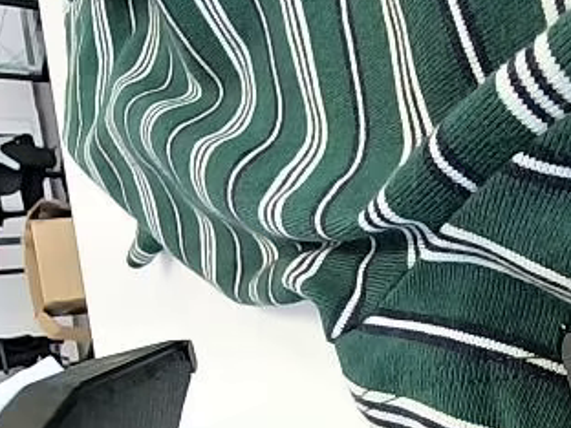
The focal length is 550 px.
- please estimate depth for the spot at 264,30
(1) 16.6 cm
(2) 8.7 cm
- (1) 16.6 cm
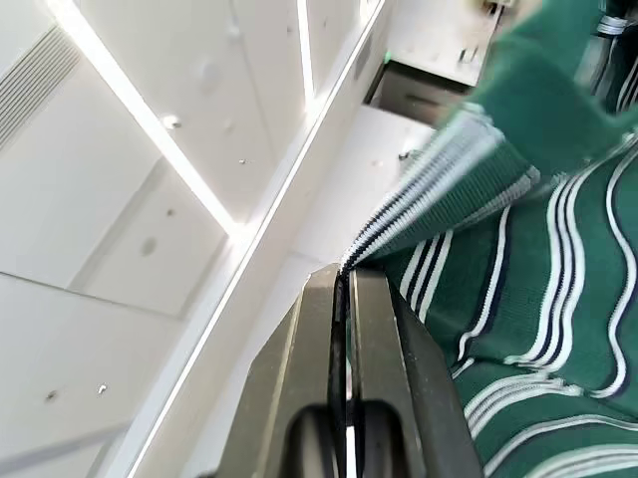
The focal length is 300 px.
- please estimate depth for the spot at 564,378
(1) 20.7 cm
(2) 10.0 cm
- (2) 10.0 cm
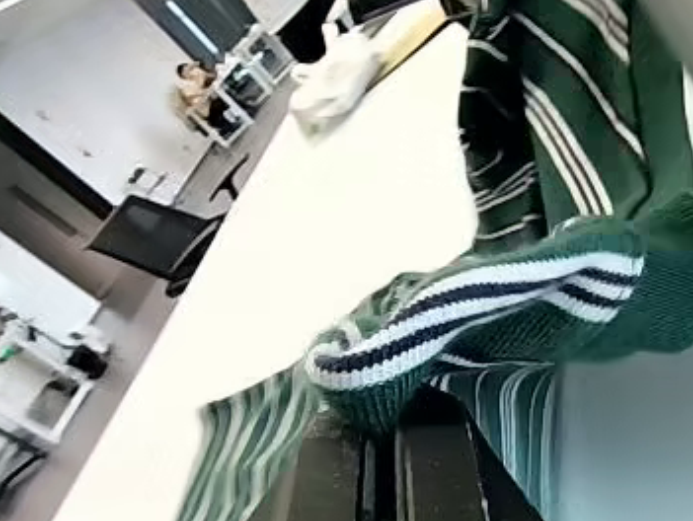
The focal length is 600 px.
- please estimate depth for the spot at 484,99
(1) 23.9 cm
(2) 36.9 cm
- (1) 23.9 cm
